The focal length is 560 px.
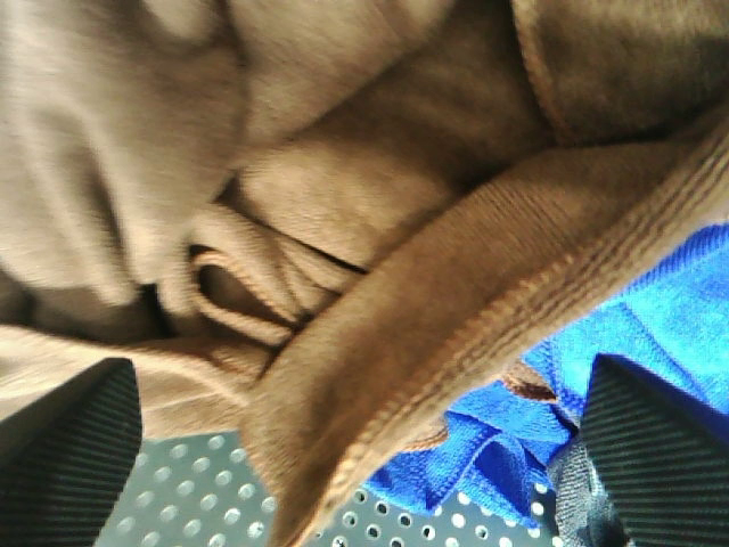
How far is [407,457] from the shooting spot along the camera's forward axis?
0.758 feet

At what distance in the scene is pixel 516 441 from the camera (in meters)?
0.23

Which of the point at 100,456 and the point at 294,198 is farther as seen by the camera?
the point at 294,198

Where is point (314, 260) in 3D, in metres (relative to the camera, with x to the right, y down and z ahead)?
(-0.013, 0.003, 0.159)

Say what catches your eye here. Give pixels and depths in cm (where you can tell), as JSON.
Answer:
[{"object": "blue cloth", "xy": [672, 308], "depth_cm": 14.8}, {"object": "towel", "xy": [456, 296]}]

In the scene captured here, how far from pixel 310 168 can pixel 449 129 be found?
1.47 inches

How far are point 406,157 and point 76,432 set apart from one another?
0.306 feet

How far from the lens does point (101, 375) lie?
10.4cm

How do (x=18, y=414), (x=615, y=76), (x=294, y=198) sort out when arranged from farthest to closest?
(x=294, y=198) > (x=615, y=76) > (x=18, y=414)

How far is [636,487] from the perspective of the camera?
103mm

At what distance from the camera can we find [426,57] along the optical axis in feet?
0.45

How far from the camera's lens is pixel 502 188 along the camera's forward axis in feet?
0.39

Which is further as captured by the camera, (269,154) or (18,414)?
(269,154)

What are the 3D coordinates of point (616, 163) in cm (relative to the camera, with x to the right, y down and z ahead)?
(4.7, -1.6, 10.5)

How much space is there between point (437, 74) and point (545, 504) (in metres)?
0.19

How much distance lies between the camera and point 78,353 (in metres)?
0.16

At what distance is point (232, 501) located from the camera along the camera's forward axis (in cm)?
21.7

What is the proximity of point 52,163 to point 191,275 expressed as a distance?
1.82 inches
